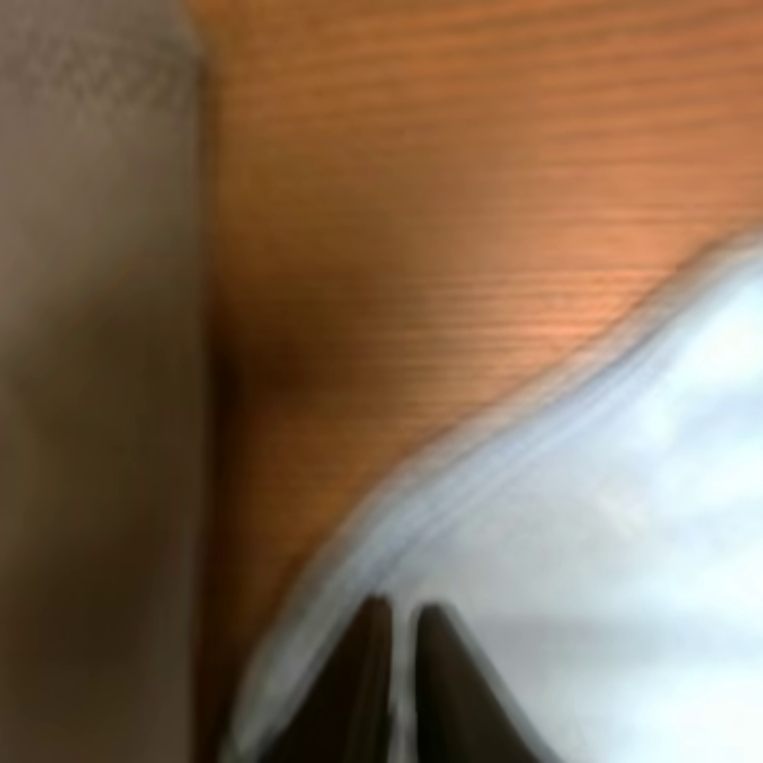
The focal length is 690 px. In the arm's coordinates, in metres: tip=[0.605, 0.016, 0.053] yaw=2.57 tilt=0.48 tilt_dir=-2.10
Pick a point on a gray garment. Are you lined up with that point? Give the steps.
Gray garment: pixel (740, 537)
Going straight down, the gripper lands at: (409, 546)
Gap right in the picture: about 0.070 m
Gap up in the picture: about 0.004 m
Picture right, in the arm's axes = (cos(yaw), sin(yaw)) = (cos(2.57), sin(2.57)) = (-0.841, 0.541)
Picture up, in the arm's axes = (-sin(yaw), cos(yaw)) = (-0.541, -0.841)
Move = gap right * picture right + gap up * picture up = 0.070 * (-0.841, 0.541) + 0.004 * (-0.541, -0.841) = (-0.061, 0.035) m
Goal = tip + move = (0.605, 0.016) + (-0.061, 0.035) = (0.544, 0.051) m
Length of the move = sqrt((-0.061)^2 + 0.035^2) = 0.070 m
Lined up (within 0.02 m)? 0.070 >= 0.02, so no
